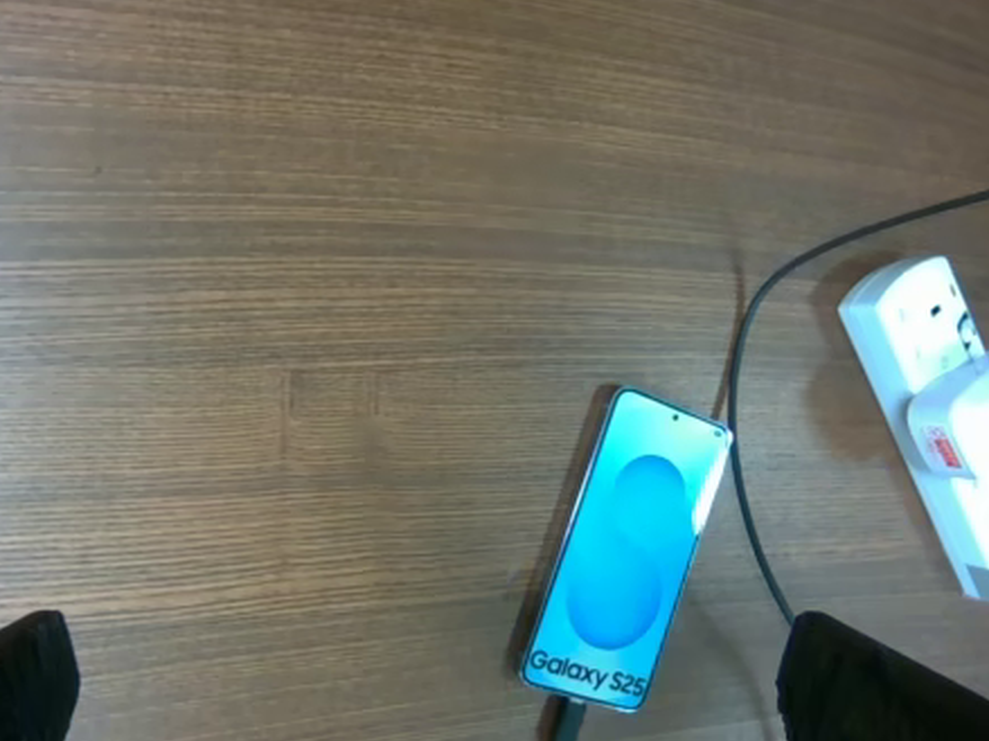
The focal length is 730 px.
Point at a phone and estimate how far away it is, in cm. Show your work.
Position in the image: (663, 447)
Edges: (578, 698), (675, 405)
Span in pixels = √((675 − 578)² + (698 − 405)²) = 309 px
Real span ≈ 14.6 cm
Depth = focal length × real span ÷ span in pixels = 730 × 14.6 ÷ 309 = 34.5 cm
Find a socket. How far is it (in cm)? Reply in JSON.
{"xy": [909, 318], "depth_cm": 37.4}
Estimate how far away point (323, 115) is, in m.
0.304
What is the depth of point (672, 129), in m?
0.357
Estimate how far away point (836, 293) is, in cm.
39.3
